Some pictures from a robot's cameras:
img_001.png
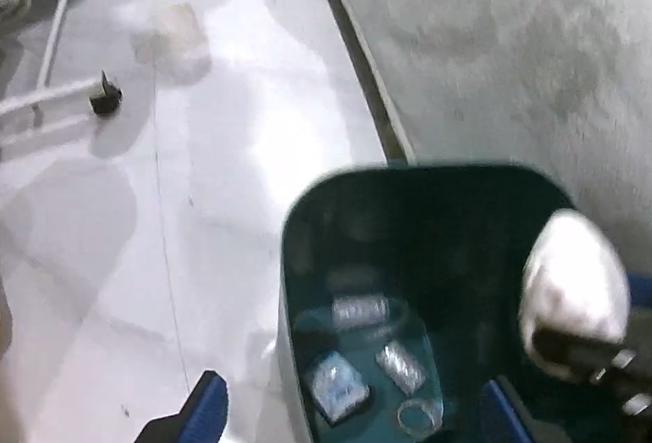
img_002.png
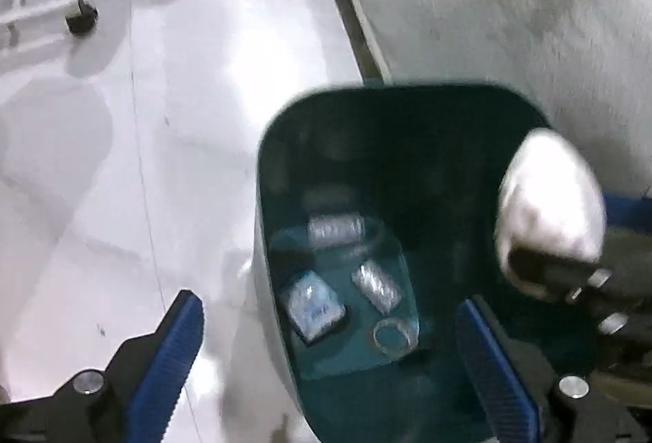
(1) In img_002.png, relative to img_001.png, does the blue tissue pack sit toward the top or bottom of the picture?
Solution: Top.
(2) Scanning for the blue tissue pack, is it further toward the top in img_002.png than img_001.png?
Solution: Yes.
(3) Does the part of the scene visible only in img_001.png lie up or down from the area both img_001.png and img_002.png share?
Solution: Up.
